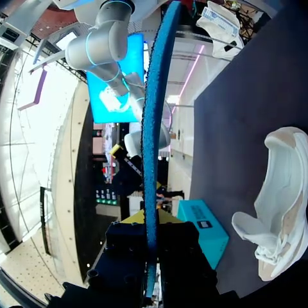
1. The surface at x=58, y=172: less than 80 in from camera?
No
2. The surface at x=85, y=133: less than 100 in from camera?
No
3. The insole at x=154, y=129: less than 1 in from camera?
No
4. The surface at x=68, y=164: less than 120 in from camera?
No
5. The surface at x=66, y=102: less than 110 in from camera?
No
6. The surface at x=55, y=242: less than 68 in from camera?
No
